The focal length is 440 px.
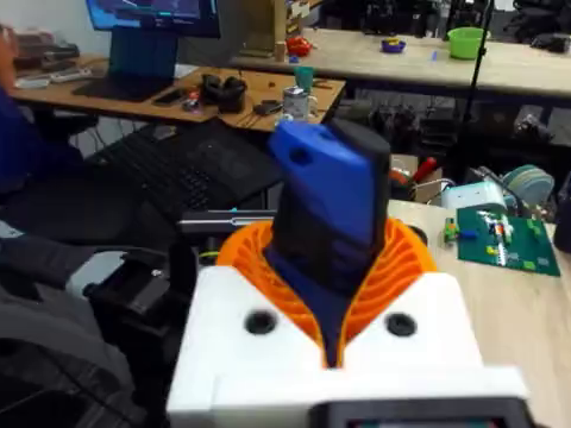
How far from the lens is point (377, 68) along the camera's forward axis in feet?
7.144

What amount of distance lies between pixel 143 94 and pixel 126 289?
5.005 feet

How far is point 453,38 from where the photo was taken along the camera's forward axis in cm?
230.8

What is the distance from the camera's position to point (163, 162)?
108.3cm

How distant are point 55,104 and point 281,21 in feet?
3.793

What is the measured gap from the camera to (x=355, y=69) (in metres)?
2.161

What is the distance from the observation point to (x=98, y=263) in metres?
0.443

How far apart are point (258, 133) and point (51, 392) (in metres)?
1.176

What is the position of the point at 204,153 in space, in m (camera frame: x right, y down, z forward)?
(-0.204, -0.153, 1.117)

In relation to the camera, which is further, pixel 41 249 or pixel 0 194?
pixel 0 194

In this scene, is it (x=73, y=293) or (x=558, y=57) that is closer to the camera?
(x=73, y=293)

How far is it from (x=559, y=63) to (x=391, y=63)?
3.141 ft

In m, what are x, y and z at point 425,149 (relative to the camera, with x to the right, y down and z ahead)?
(0.844, -0.392, 2.563)

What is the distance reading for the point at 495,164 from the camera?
2.233 metres

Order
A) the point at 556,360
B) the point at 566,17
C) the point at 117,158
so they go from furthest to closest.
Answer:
the point at 566,17 > the point at 117,158 > the point at 556,360

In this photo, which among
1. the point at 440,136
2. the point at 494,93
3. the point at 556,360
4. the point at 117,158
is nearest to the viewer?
the point at 556,360

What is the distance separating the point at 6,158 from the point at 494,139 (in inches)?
86.74

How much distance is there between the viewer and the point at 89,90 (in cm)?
183.4

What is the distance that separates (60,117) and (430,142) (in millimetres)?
1982

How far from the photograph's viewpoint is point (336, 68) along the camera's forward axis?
7.167 ft

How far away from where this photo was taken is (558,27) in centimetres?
467.1

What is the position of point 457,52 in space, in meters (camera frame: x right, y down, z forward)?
(0.952, -0.895, 2.331)
